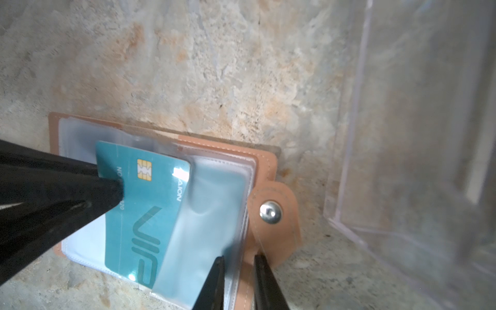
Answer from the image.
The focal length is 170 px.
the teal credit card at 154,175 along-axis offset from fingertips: 3 centimetres
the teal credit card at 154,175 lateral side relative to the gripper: Left
